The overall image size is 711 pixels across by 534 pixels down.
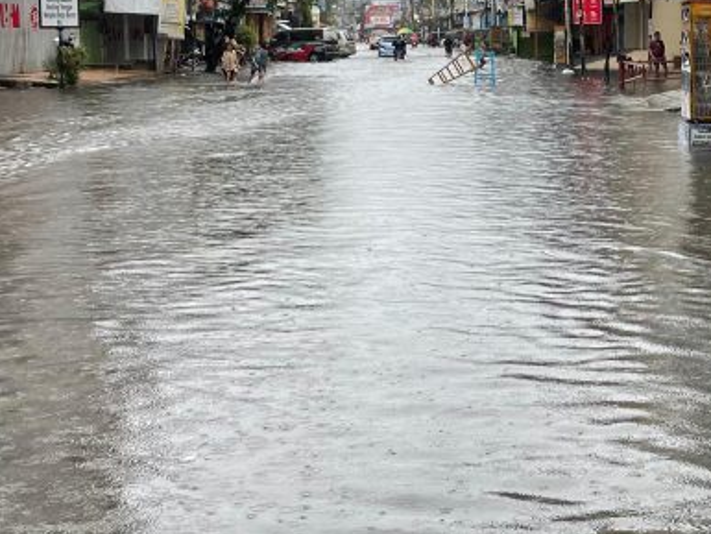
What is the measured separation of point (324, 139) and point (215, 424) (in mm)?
19035

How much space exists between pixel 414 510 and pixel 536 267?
19.5 ft

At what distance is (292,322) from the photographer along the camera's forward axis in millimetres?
9574

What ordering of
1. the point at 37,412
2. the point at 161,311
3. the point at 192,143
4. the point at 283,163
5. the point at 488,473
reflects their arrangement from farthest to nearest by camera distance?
the point at 192,143, the point at 283,163, the point at 161,311, the point at 37,412, the point at 488,473

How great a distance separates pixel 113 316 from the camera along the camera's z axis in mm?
9953

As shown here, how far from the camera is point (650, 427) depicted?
6806mm

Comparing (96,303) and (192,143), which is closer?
(96,303)

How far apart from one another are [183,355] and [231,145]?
16.6 m

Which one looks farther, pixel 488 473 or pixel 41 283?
pixel 41 283

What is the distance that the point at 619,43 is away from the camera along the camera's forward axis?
59009 mm

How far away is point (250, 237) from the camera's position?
44.6 ft

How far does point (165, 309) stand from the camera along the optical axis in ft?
33.4

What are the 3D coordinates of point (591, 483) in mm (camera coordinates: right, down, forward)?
(908, 832, 6026)

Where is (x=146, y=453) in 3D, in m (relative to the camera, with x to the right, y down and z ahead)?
(-0.85, 0.77, 6.71)

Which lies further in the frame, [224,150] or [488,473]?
[224,150]

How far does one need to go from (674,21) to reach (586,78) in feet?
47.7

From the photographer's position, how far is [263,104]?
39.3 meters

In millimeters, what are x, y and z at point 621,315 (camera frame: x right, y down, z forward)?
(1620, 298, 9510)

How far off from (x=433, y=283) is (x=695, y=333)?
247 centimetres

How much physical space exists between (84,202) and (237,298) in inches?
265

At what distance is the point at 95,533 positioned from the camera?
5654 mm

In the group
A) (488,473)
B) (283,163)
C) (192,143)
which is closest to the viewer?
(488,473)

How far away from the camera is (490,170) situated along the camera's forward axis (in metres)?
19.5
